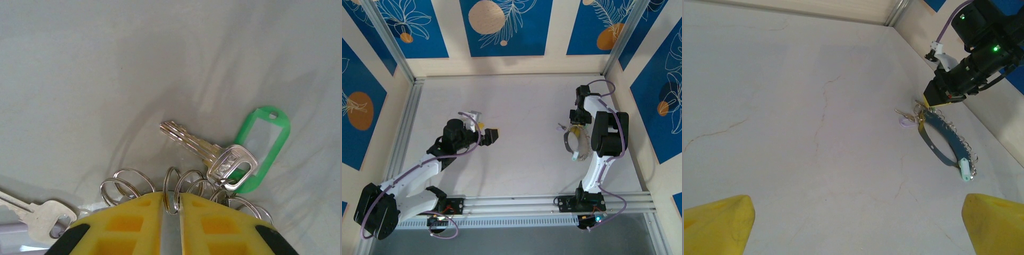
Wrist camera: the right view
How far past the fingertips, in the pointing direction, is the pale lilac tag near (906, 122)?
Approximately 14.1 in
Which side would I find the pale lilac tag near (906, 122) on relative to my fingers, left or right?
Right
